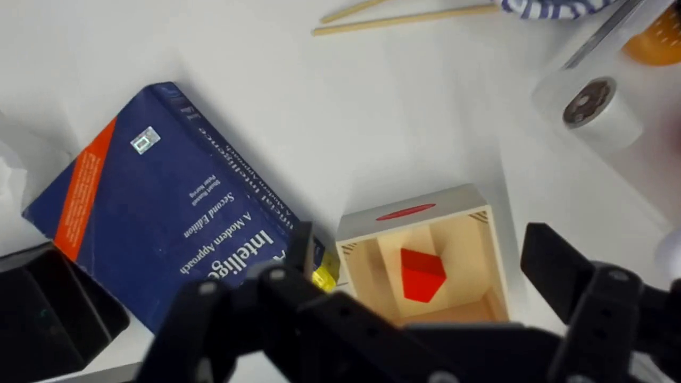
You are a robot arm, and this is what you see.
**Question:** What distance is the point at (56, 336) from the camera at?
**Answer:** 34 centimeters

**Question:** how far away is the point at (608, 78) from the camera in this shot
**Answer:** 32 centimeters

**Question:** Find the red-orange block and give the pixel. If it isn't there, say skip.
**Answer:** (422, 274)

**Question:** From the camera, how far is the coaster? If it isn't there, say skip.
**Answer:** skip

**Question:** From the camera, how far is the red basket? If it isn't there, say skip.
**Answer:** skip

